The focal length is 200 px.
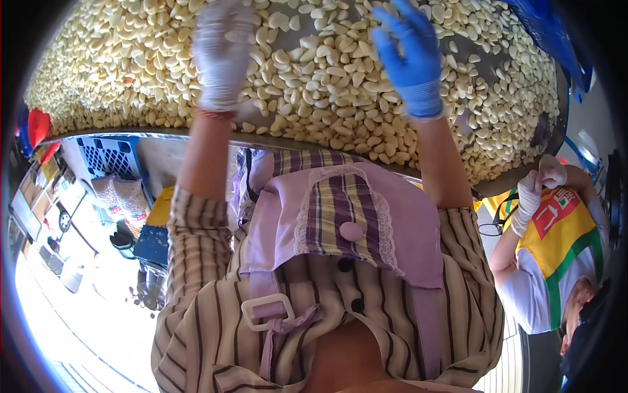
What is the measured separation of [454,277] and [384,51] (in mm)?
254

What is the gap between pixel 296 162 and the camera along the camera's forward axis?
0.32 m

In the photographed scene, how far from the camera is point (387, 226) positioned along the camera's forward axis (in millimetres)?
180

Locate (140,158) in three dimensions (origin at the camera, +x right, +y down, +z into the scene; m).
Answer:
(-1.784, -0.443, 1.433)

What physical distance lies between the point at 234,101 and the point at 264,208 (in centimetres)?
13.0

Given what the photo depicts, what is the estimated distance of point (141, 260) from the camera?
1458 mm

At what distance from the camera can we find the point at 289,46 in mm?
266

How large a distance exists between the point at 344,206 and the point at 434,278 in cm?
11.3

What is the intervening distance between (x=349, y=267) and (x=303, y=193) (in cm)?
8.0

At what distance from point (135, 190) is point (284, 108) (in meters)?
2.31

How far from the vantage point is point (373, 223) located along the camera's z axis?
0.18 meters

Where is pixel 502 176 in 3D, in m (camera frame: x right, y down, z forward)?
(0.590, -0.080, 0.419)

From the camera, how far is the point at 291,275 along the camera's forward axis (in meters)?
0.16

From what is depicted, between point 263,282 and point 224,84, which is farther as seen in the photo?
point 224,84

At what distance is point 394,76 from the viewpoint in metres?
0.19

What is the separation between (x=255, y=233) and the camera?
18.3cm

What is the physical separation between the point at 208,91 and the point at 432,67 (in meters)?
0.26

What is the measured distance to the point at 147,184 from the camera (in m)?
1.82

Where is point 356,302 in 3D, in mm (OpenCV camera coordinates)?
(34, 81, 145)
